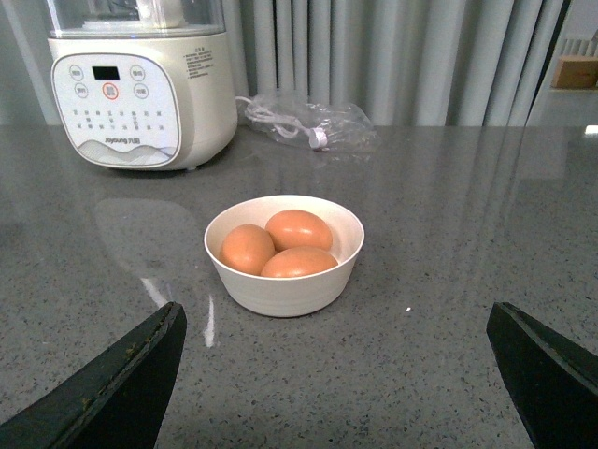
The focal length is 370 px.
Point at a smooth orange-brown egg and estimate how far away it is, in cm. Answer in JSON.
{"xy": [302, 261], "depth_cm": 25.0}
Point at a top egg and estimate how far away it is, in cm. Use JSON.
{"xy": [293, 228], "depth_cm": 29.8}
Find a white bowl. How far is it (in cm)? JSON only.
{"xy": [273, 296], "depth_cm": 24.2}
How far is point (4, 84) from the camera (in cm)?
70.4
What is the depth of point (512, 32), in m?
0.620
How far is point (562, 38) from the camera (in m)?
0.629
